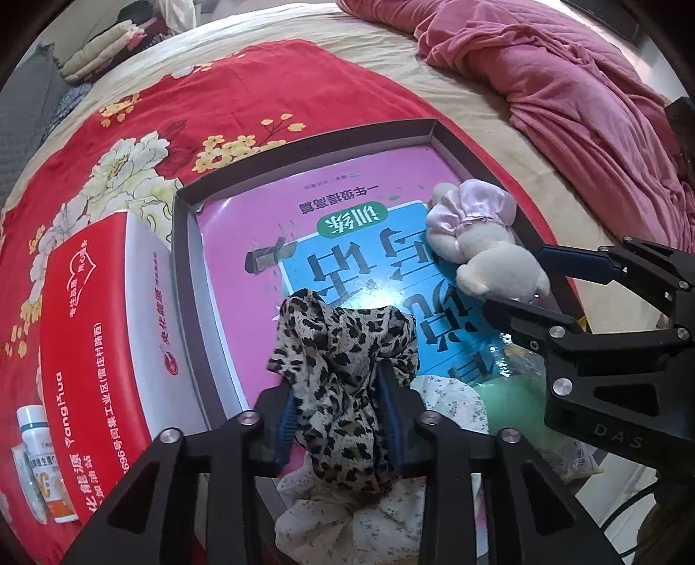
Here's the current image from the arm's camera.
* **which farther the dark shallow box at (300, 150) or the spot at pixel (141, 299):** the dark shallow box at (300, 150)
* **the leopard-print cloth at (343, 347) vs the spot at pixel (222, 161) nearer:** the leopard-print cloth at (343, 347)
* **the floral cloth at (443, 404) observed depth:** 0.103 m
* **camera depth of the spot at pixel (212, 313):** 0.155 m
